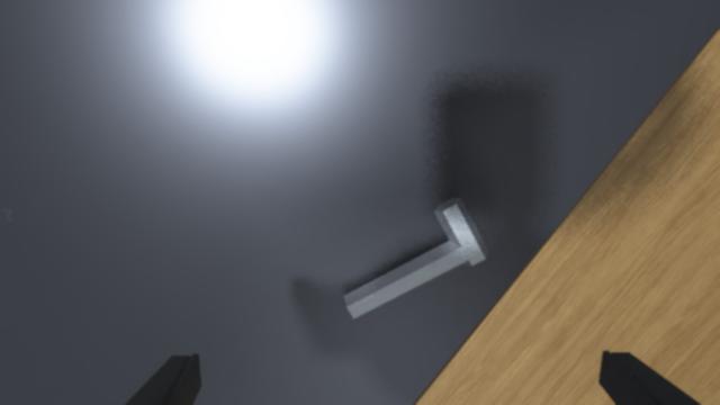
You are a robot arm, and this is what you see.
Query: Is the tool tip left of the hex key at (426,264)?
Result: Yep.
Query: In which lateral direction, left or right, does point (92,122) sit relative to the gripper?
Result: Left.
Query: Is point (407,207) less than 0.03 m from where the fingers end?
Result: Nope.
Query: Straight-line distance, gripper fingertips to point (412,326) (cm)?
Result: 7.1 cm.
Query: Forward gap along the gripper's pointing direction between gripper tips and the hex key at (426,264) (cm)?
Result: 5.8 cm.
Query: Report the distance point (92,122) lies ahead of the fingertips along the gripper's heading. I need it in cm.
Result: 7.0 cm.
